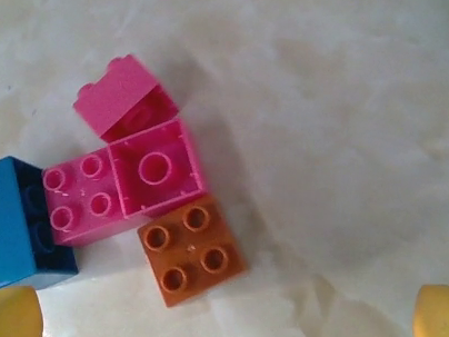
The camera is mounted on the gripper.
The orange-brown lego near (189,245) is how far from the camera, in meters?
0.160 m
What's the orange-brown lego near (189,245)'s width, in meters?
0.031 m
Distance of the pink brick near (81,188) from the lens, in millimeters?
173 mm
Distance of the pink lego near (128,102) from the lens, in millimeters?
168 mm
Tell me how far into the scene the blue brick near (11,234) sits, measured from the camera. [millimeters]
160 mm
